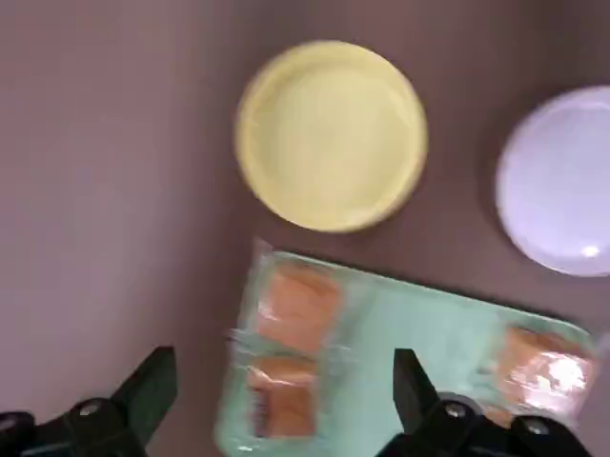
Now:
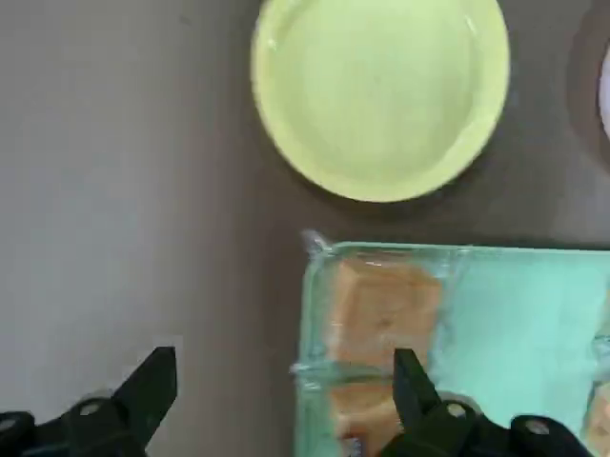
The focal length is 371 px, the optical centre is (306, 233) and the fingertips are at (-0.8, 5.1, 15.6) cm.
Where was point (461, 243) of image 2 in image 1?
[372, 271]
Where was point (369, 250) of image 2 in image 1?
[298, 261]
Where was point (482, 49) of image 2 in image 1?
[409, 134]
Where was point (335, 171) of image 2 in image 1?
[288, 202]
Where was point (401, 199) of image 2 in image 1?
[328, 230]
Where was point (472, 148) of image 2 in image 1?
[389, 203]
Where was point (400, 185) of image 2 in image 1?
[331, 220]
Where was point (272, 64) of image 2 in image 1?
[251, 131]
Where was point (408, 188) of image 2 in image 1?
[335, 224]
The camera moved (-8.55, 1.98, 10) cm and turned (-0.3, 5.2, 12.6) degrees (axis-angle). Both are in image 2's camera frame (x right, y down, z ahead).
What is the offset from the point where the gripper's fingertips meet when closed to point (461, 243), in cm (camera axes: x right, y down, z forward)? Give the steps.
Same point in image 1: (372, 271)
Lens distortion: small
Corrected for the turn = (372, 271) rotated by (0.3, -5.2, -12.6) degrees = (344, 257)
Parallax in x = 344 − 461 = -117 px
Pixels from centre = 344 − 306 = 38 px
Depth = (focal length × move right − pixels from centre × move ahead) / parallax = (371 × (-8.55) − 38 × 10) / (-117) = (-3172.05 − 380) / (-117) = -3552.05 / (-117) = 30.4 cm
Right of the camera = (x − centre x) × depth / focal length = (461 − 306) × 30.4 / 371 = 12.7 cm
Down from the camera = (y − centre y) × depth / focal length = (243 − 233) × 30.4 / 371 = 0.8 cm
From the fingertips = (right, down, depth) − fingertips = (12.7, 0.8, 30.4) − (-0.8, 5.1, 15.6) = (13.5, -4.3, 14.8) cm
Is that point where the fingertips would close? no
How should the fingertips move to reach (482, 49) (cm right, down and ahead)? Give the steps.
Same point in image 1: (409, 134)
Lens distortion: small
Corrected for the turn = (409, 134) rotated by (0.3, -5.2, -12.6) degrees = (350, 118)
Parallax in x = 350 − 482 = -132 px
Pixels from centre = 350 − 306 = 44 px
Depth = (focal length × move right − pixels from centre × move ahead) / parallax = (371 × (-8.55) − 44 × 10) / (-132) = (-3172.05 − 440) / (-132) = -3612.05 / (-132) = 27.4 cm
Right of the camera ≈ 13.1 cm
Down from the camera ≈ -13.8 cm
From the fingertips = (right, down, depth) − fingertips = (13.1, -13.8, 27.4) − (-0.8, 5.1, 15.6) = (13.9, -18.9, 11.8) cm
Is that point where the fingertips would close? no
